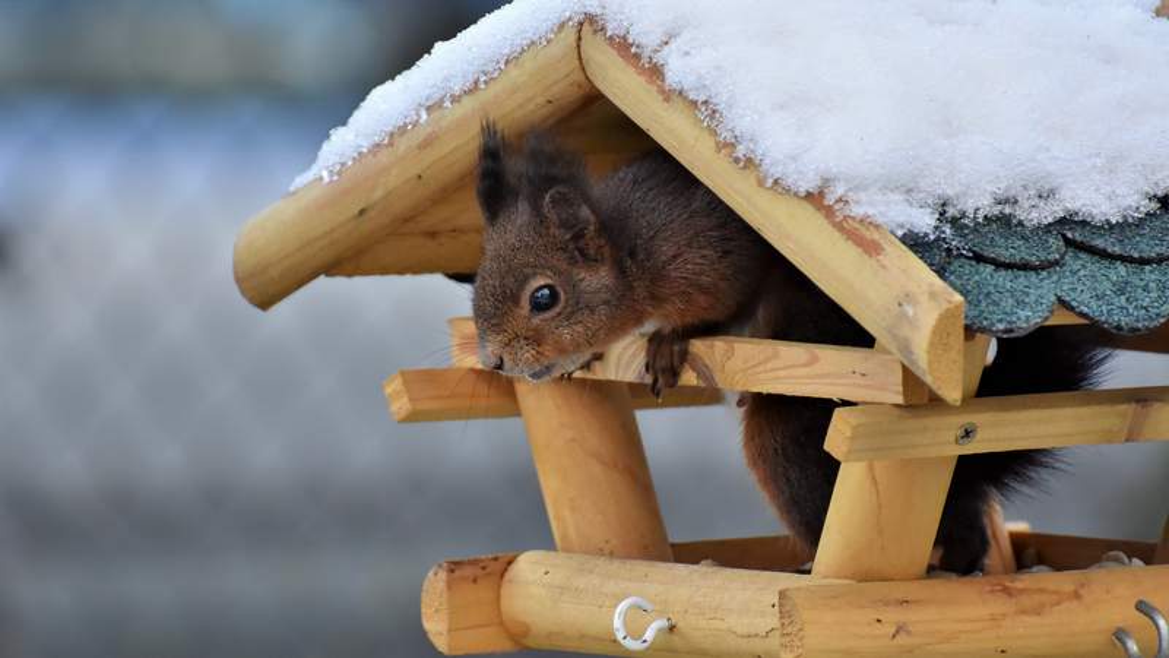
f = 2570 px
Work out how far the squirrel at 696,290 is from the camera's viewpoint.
0.768m
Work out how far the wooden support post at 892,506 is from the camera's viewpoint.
0.689m
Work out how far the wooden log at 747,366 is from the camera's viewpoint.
0.716m
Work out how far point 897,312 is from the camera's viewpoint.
0.613m
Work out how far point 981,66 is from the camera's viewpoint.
0.698m
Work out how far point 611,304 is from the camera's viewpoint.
0.771m
